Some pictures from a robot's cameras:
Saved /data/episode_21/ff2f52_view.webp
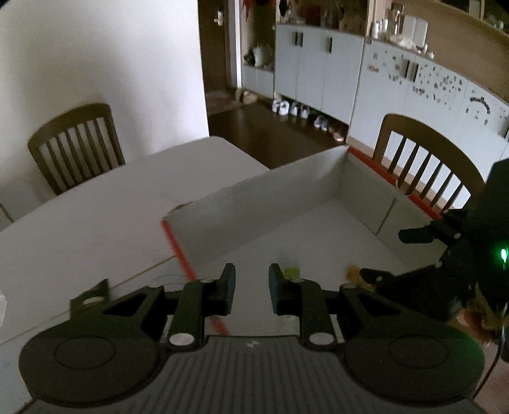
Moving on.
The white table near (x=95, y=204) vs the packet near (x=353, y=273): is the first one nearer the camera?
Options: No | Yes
No

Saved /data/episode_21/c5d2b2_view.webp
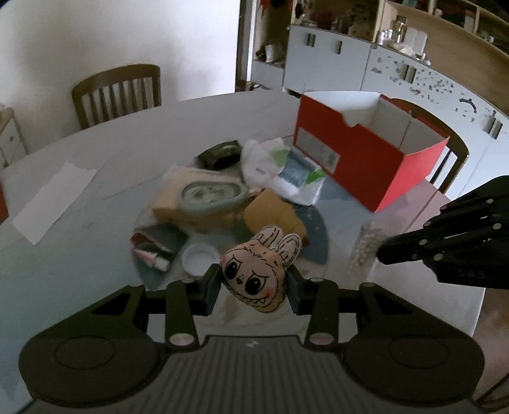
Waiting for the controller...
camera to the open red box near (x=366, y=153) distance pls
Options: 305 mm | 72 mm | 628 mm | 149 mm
305 mm

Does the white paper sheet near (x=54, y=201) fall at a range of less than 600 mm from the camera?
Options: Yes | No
Yes

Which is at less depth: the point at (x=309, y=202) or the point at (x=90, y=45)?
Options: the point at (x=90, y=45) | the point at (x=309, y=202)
the point at (x=309, y=202)

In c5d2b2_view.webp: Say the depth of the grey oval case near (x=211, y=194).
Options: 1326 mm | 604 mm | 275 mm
275 mm

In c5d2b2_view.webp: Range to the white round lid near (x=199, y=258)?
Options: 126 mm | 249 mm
249 mm

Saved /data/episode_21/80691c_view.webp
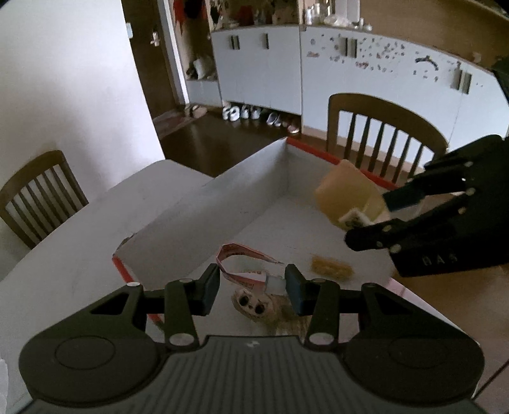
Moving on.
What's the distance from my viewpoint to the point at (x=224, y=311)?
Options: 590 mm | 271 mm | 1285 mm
271 mm

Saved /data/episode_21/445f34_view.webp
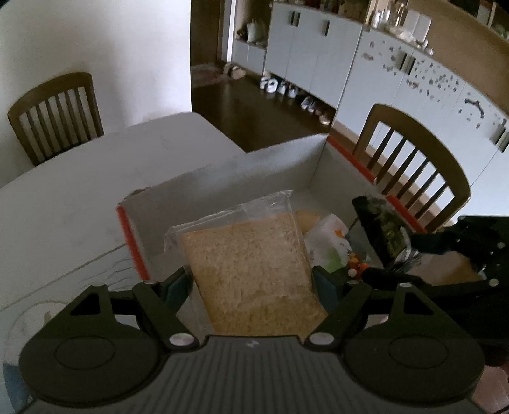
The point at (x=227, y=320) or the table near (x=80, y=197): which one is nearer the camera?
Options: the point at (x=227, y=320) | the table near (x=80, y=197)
the point at (x=227, y=320)

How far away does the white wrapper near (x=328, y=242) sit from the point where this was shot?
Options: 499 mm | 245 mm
245 mm

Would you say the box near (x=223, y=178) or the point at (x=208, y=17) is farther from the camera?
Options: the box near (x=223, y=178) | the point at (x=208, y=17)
the point at (x=208, y=17)

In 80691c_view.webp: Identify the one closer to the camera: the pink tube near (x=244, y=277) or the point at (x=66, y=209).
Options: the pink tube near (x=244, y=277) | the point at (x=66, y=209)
the pink tube near (x=244, y=277)

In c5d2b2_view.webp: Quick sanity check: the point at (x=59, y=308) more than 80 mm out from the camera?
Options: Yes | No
Yes

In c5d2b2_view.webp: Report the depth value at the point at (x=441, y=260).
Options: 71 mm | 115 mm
115 mm

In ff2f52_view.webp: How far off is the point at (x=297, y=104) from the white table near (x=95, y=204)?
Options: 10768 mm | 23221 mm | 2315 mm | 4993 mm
2315 mm

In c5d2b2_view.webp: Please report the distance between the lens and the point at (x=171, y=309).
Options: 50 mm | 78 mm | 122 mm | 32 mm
78 mm

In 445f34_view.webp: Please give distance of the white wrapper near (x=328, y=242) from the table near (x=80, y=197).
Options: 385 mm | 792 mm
385 mm

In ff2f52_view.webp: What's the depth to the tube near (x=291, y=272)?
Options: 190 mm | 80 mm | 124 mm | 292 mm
292 mm

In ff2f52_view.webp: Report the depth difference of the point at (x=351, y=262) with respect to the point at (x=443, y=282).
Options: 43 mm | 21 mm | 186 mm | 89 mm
186 mm

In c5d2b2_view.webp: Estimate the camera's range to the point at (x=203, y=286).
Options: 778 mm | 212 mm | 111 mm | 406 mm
111 mm

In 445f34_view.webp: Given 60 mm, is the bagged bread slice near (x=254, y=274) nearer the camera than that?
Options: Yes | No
No

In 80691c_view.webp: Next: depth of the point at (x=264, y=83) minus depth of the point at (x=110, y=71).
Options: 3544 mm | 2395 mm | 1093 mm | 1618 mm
1093 mm

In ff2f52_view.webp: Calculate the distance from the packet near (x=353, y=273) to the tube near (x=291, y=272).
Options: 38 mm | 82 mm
82 mm

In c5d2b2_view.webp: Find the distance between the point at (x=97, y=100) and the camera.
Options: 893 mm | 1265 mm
893 mm

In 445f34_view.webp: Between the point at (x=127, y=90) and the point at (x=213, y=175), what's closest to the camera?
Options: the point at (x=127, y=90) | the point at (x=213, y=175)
the point at (x=213, y=175)

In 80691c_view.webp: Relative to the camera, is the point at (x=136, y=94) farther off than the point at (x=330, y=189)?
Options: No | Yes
Yes

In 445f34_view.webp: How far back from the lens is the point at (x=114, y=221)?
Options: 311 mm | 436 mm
311 mm

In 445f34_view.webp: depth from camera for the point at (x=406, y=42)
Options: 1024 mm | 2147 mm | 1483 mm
1024 mm

